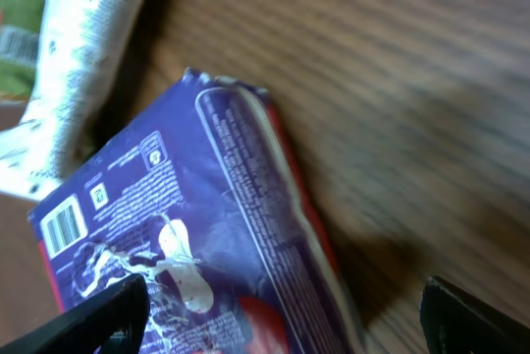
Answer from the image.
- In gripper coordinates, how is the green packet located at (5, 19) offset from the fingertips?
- Left 6 inches; up 3 inches; forward 5 inches
